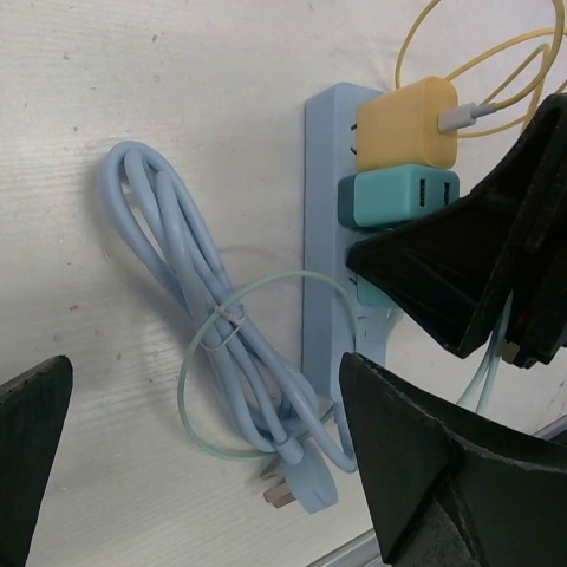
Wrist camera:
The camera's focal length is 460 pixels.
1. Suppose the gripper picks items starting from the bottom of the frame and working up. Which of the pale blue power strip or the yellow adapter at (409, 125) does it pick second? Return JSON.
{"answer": "the yellow adapter"}
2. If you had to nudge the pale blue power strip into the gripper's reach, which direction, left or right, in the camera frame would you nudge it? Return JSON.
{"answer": "left"}
